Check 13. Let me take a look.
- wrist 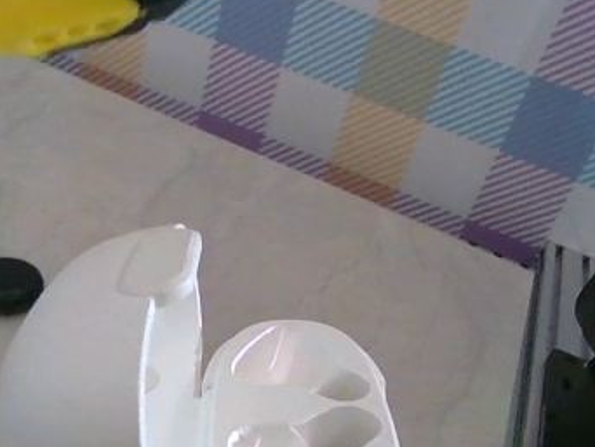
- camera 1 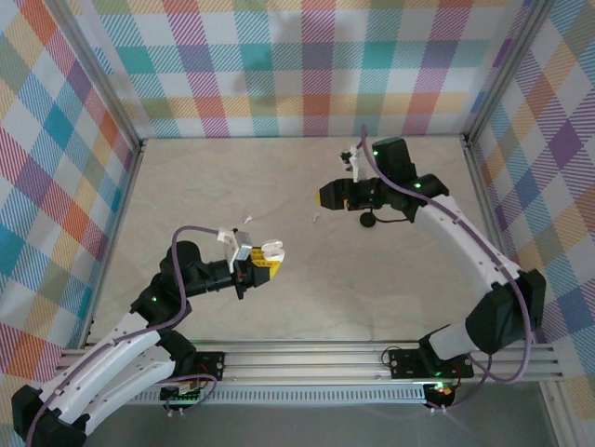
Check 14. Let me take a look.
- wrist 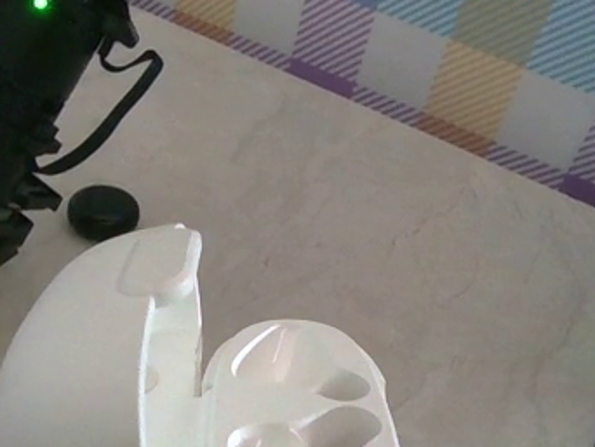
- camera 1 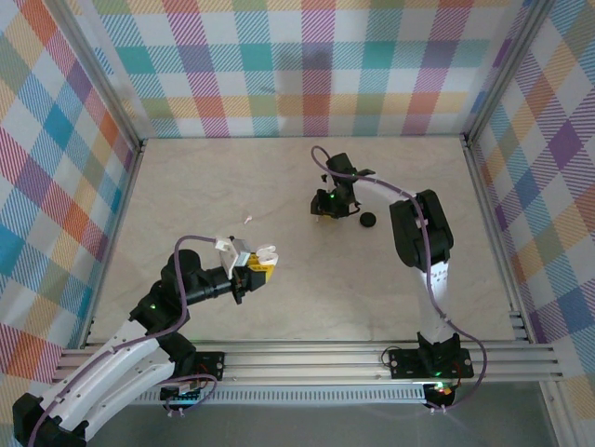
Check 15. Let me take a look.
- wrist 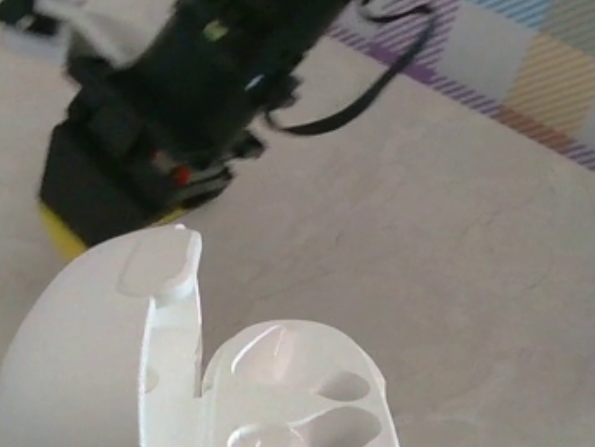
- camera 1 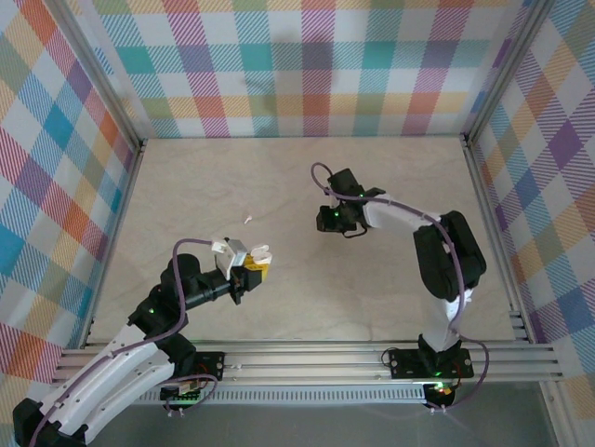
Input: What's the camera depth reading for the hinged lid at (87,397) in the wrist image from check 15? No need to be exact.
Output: 6 cm
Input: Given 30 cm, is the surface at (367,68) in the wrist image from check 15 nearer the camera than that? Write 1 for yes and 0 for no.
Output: 0
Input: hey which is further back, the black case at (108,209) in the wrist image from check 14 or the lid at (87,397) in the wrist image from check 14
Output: the black case
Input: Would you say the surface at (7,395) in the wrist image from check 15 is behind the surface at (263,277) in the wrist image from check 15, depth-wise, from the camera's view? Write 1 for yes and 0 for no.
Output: 0
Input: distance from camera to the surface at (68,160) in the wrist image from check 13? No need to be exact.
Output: 65 cm
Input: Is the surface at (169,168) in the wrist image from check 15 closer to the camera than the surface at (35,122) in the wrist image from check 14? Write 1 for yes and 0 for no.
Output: 1
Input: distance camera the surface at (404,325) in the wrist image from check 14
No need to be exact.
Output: 47 cm
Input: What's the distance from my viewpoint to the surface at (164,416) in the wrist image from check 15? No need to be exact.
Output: 7 cm
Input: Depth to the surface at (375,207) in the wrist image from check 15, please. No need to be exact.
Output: 53 cm
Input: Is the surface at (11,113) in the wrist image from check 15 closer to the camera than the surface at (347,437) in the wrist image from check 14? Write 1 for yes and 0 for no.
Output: 0
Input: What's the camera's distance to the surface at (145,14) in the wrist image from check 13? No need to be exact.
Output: 25 cm
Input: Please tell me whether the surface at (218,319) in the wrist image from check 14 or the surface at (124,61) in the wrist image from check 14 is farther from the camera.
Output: the surface at (124,61) in the wrist image from check 14
